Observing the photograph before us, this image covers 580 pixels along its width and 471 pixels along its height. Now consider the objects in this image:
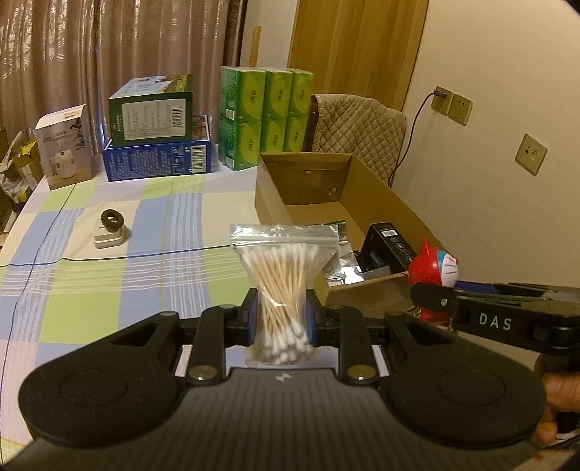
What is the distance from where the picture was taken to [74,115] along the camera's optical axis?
465 millimetres

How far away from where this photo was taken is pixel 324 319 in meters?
0.10

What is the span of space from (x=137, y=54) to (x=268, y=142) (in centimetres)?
112.5

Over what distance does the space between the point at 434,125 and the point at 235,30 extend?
1.14m

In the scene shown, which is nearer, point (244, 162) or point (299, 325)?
point (299, 325)

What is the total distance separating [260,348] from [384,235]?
1.169ft

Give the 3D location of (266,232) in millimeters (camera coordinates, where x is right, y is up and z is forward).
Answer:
(-10, -2, 177)

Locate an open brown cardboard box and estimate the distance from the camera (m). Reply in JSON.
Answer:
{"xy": [366, 188], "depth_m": 0.531}

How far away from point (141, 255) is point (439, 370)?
475 millimetres

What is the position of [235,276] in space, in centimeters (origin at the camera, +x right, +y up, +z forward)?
(-7.7, -7.6, 43.3)

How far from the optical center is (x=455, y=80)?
0.66 meters

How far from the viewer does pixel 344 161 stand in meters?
0.56

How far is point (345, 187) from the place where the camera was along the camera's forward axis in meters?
0.61

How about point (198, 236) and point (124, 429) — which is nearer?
point (124, 429)

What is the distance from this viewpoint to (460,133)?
2.309 ft

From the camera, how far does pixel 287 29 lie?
0.67 m

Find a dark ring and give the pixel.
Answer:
(110, 228)

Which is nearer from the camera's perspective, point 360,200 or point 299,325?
point 299,325

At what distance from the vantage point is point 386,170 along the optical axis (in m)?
1.00
